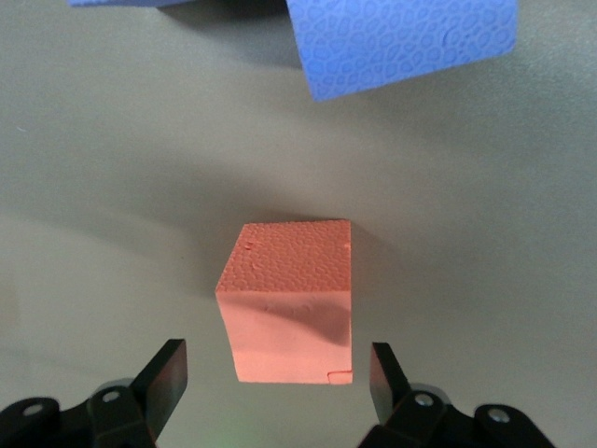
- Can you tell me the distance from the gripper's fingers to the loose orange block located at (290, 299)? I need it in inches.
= 1.3
